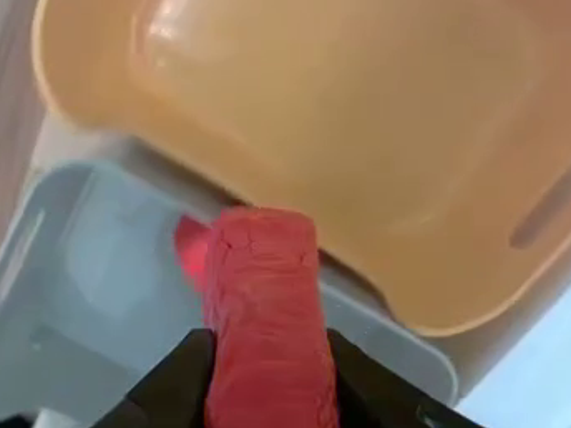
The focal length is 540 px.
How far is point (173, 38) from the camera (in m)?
0.251
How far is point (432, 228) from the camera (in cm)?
26.7
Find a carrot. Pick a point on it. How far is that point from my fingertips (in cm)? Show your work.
Where the fingertips would meet: pixel (262, 358), depth ≈ 11.0 cm
Carrot: pixel (273, 359), depth ≈ 8.3 cm
Forward = object depth - fingertip depth = 8.3 - 11.0 = -2.7 cm
Right of the fingertips ≈ -0.1 cm
Down from the fingertips ≈ -0.4 cm
Total distance = sqrt(forward^2 + right^2 + down^2) = sqrt((-2.7)^2 + (-0.1)^2 + (-0.4)^2) = 2.7 cm
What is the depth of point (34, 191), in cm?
20.5
